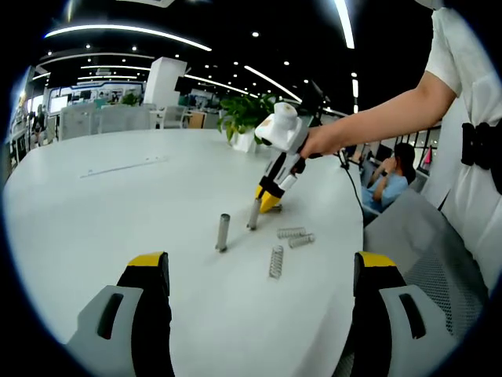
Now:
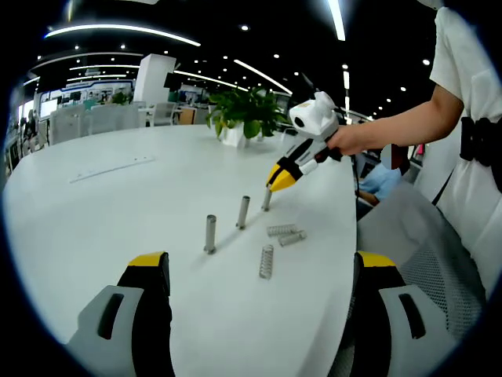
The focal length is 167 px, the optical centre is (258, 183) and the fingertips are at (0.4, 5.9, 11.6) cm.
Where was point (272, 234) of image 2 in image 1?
[282, 236]
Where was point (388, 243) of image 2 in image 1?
[394, 248]
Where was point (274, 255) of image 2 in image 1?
[283, 256]
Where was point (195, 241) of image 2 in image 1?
[205, 241]
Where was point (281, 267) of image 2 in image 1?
[290, 268]
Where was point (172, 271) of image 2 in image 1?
[172, 271]
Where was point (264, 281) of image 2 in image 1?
[273, 282]
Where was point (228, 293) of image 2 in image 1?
[238, 291]
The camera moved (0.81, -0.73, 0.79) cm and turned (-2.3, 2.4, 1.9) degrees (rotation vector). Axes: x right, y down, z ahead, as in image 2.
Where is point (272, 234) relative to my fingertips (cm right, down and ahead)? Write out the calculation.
Same point in image 1: (282, 236)
Lens distortion: small
Corrected for the turn = (282, 236) rotated by (2.3, -2.4, -1.9) degrees = (276, 228)
Parallax in y = 228 - 234 = -6 px, too small to triangulate
Estimated depth: about 27.1 cm
Right of the camera: about 2.4 cm
Down from the camera: about 8.5 cm
From the fingertips = (right, down, depth) - fingertips = (2.4, 8.5, 27.1) - (0.4, 5.9, 11.6) = (2.0, 2.6, 15.5) cm
Between the fingers? no
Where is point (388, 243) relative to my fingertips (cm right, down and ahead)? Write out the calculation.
Same point in image 1: (394, 248)
Lens distortion: too large to triangulate
Estimated depth: about 22.3 cm
Right of the camera: about 24.2 cm
Down from the camera: about 11.2 cm
From the fingertips = (right, down, depth) - fingertips = (24.2, 11.2, 22.3) - (0.4, 5.9, 11.6) = (23.8, 5.3, 10.7) cm
Between the fingers? no
